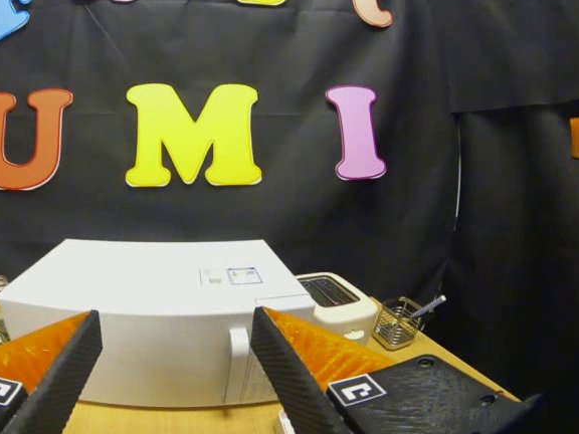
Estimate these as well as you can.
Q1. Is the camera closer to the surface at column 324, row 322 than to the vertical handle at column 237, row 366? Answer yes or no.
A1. no

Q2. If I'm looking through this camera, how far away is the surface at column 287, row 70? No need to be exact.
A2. 0.80 m

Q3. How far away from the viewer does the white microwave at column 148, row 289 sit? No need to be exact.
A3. 0.35 m

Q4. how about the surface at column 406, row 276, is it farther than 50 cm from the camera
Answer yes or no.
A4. yes

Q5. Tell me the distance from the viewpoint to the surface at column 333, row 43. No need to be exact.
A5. 0.82 m

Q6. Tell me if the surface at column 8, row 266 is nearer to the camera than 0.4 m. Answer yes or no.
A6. no

